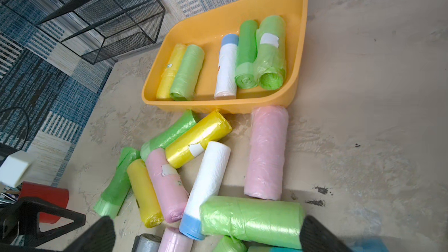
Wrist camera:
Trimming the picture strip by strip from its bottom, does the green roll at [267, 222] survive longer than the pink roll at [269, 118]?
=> No
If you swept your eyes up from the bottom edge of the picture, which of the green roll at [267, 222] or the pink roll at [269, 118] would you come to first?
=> The green roll
